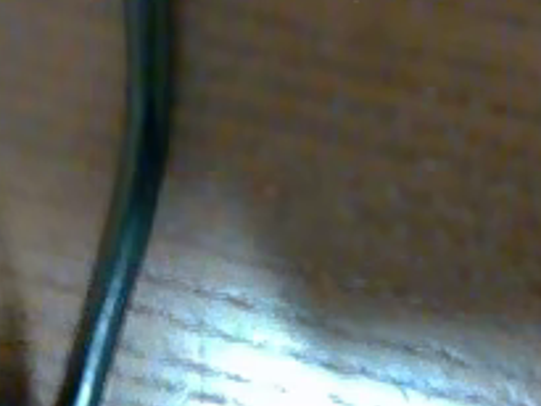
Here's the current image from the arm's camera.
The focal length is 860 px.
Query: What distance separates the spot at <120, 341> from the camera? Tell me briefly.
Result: Somewhere near 9.8 cm.
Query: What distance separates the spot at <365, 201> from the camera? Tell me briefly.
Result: Somewhere near 9.0 cm.
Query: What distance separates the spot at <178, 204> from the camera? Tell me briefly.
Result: Somewhere near 9.2 cm.
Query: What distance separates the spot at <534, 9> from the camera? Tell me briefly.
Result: Somewhere near 8.2 cm.
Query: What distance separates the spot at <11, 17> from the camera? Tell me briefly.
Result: Somewhere near 8.7 cm.
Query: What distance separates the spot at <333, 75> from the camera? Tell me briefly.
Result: Somewhere near 8.6 cm.
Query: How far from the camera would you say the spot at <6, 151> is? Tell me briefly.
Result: It's roughly 9.2 cm from the lens.
